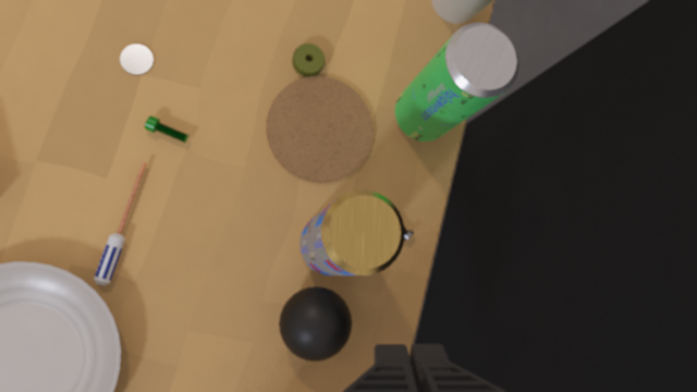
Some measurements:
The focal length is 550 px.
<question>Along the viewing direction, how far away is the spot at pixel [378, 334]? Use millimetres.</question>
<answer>~461 mm</answer>
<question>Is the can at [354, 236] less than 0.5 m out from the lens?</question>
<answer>yes</answer>
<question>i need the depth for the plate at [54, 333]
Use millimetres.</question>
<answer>~411 mm</answer>
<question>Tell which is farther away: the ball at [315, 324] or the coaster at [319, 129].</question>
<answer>the coaster</answer>
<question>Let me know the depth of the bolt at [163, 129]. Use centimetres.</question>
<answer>~44.3 cm</answer>
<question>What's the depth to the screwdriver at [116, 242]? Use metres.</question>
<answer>~0.421 m</answer>
